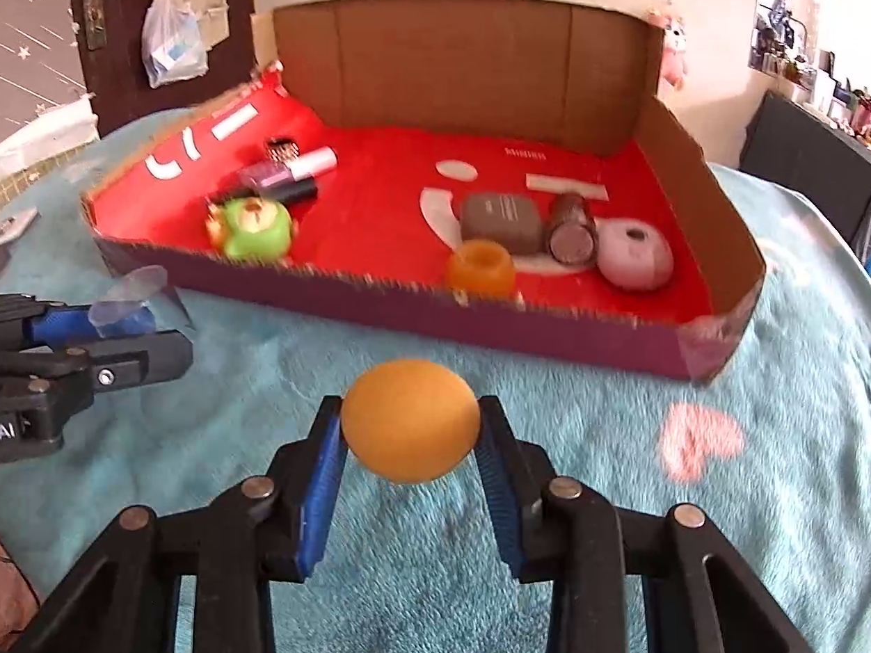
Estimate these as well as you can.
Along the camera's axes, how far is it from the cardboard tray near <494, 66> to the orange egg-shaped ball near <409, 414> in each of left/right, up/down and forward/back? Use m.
0.075 left, 0.235 down and 0.221 back

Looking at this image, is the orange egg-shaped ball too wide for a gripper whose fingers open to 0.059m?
No.

